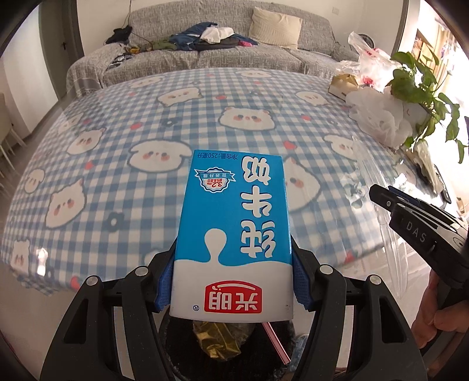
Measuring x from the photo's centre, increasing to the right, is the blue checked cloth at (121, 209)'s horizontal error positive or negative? negative
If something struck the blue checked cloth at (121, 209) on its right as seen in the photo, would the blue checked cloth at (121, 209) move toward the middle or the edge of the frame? the edge
